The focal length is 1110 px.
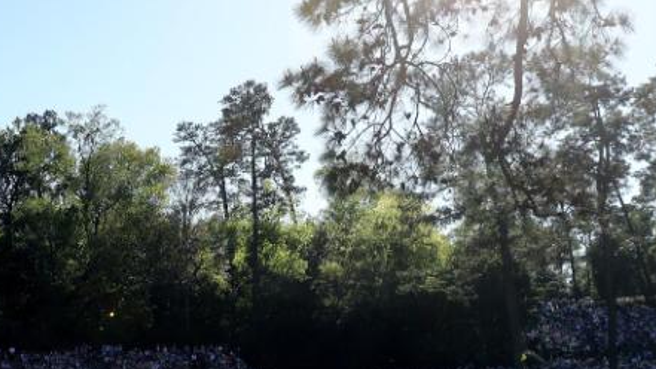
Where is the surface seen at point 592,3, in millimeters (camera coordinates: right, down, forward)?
(1667, -1146, 7490)

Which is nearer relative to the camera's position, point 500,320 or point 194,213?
point 500,320

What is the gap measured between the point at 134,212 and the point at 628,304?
30.2 meters

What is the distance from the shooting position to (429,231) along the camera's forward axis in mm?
69060

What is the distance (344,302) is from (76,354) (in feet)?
50.3

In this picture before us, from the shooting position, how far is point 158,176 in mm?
75266

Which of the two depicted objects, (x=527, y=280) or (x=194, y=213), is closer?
(x=527, y=280)

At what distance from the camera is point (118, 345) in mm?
62806

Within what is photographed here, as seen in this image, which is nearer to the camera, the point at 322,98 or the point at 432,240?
the point at 322,98

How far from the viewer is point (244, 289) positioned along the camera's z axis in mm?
68930

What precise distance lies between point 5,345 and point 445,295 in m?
24.8

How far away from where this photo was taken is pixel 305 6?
7.26 meters

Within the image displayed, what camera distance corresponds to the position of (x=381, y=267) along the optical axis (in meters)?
63.6

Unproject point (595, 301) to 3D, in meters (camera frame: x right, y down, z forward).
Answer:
(15.40, 6.86, 67.28)

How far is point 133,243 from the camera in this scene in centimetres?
6797

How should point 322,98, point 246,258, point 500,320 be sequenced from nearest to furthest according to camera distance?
point 322,98 → point 500,320 → point 246,258

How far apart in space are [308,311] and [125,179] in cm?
1718

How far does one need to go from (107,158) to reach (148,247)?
7.60 metres

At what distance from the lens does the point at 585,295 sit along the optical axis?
72.8 metres

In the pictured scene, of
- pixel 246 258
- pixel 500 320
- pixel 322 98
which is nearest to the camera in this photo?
pixel 322 98

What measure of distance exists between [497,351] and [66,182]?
3067 centimetres

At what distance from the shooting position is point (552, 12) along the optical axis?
7481 mm

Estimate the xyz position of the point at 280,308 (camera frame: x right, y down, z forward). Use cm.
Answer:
(-277, 718, 6430)
